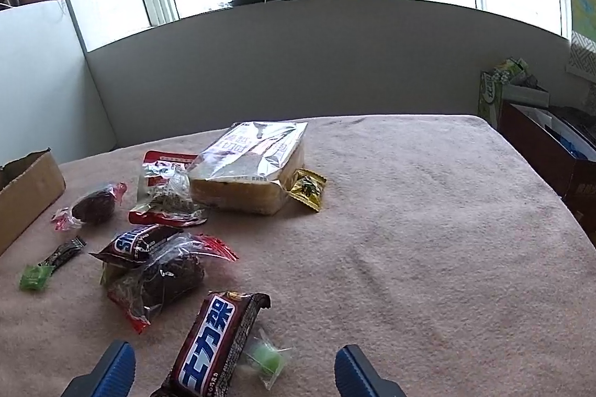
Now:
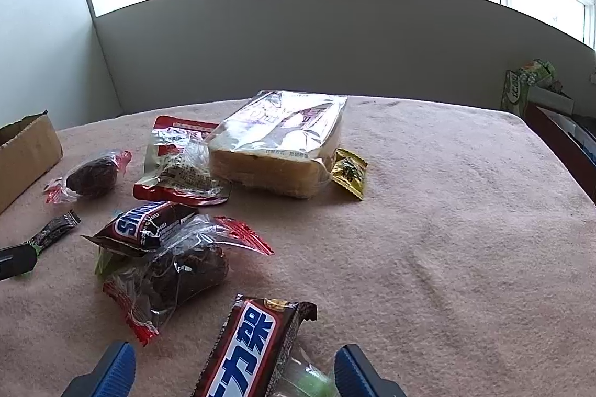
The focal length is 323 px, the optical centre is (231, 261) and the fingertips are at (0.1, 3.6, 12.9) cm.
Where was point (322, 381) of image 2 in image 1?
[271, 351]
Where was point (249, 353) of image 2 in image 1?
[215, 331]
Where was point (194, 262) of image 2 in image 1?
[176, 269]
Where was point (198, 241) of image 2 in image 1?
[178, 253]
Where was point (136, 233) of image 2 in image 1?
[130, 249]
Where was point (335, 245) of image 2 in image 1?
[290, 250]
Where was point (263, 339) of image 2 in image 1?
[225, 320]
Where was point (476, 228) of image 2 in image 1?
[421, 226]
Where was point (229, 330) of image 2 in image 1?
[201, 316]
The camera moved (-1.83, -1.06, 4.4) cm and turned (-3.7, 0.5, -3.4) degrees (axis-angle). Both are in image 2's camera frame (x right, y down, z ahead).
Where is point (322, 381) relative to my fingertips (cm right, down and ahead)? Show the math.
In image 1: (271, 351)
Lens distortion: too large to triangulate
Estimated depth ≈ 11.4 cm
Right of the camera ≈ 3.5 cm
Down from the camera ≈ 4.6 cm
Offset = (right, down, depth) − fingertips = (3.5, 4.6, 11.4) − (0.1, 3.6, 12.9) = (3.4, 1.0, -1.5) cm
If I closed now, would that point be between the fingertips? maybe
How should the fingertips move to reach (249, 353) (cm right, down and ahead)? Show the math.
In image 1: (215, 331)
Lens distortion: small
Corrected for the turn = (215, 331) rotated by (3.7, -0.5, 3.4) degrees = (209, 308)
Shift in y = 308 − 353 = -45 px
Pixels from centre = 308 − 261 = 47 px
Depth = (focal length × move down − pixels from centre × move ahead) ÷ shift = (323 × (-1.06) − 47 × 4.4) ÷ (-45) = (-342.38 − 206.8) ÷ (-45) = -549.18 ÷ (-45) = 12.2 cm
Right of the camera = (x − centre x) × depth ÷ focal length = (249 − 231) × 12.2 ÷ 323 = 0.7 cm
Down from the camera = (y − centre y) × depth ÷ focal length = (353 − 261) × 12.2 ÷ 323 = 3.5 cm
Offset = (right, down, depth) − fingertips = (0.7, 3.5, 12.2) − (0.1, 3.6, 12.9) = (0.6, -0.1, -0.7) cm
If I closed now, would that point be between the fingertips? yes
